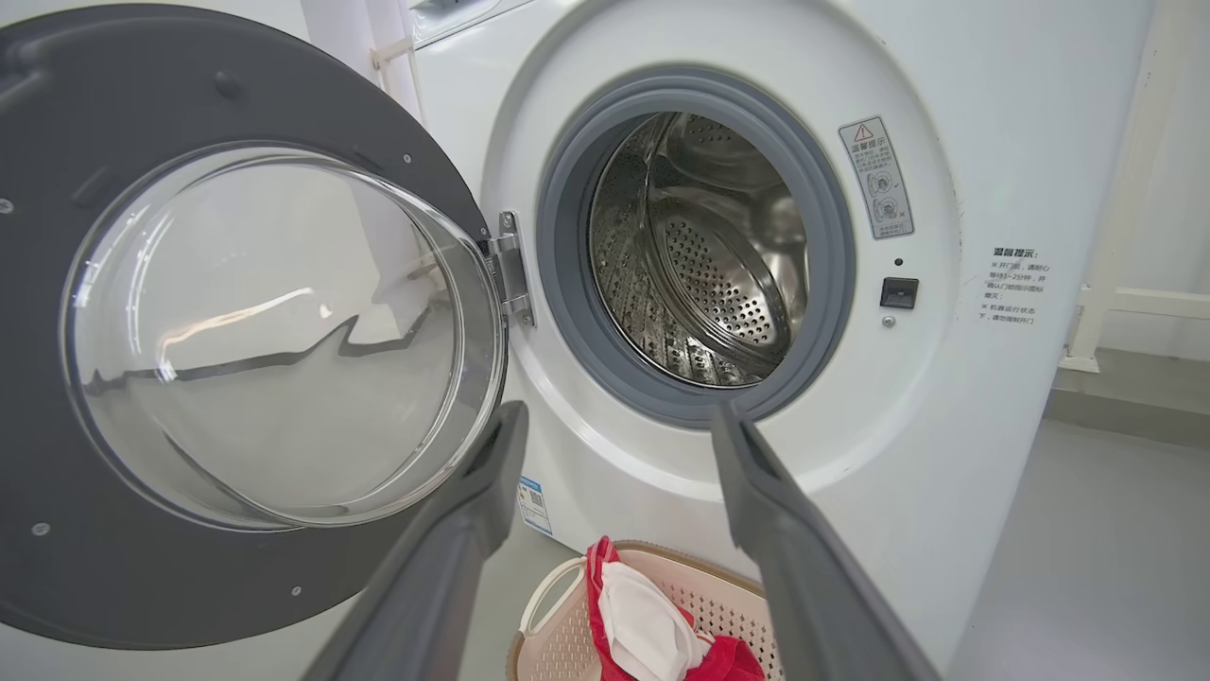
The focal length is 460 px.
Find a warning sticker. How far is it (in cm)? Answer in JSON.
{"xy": [877, 178], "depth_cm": 30.5}
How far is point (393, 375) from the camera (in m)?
0.45
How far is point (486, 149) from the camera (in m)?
0.49
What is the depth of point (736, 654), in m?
0.48
